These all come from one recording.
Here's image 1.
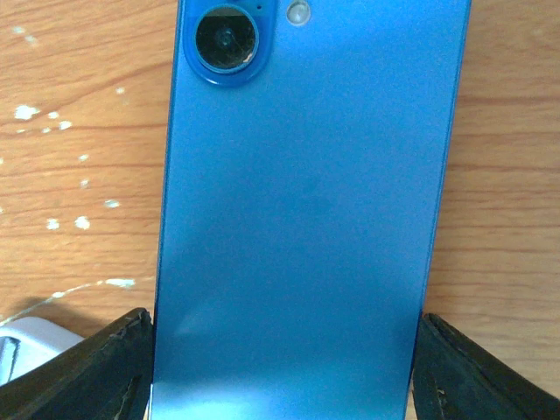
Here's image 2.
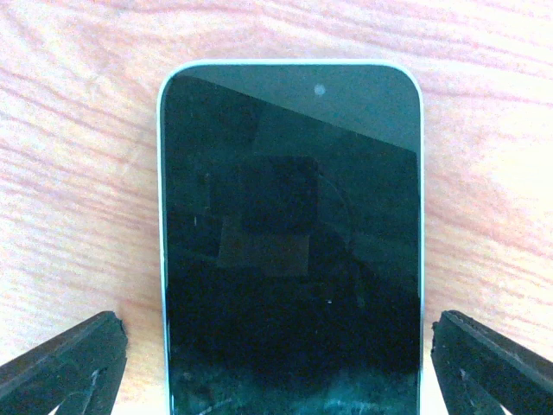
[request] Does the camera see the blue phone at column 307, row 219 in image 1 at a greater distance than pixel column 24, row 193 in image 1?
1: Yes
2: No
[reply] 2
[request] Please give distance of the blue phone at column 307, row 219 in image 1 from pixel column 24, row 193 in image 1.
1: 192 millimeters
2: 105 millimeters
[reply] 2
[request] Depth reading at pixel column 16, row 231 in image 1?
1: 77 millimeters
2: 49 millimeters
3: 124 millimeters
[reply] 3
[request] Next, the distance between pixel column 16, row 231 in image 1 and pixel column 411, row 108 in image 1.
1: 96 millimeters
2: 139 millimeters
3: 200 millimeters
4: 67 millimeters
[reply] 2
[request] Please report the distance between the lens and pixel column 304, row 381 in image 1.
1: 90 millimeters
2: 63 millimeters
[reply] 1
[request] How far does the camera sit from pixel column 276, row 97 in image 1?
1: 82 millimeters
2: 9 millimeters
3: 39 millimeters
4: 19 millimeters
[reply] 1
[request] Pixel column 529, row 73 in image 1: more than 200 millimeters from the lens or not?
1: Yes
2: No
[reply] 2
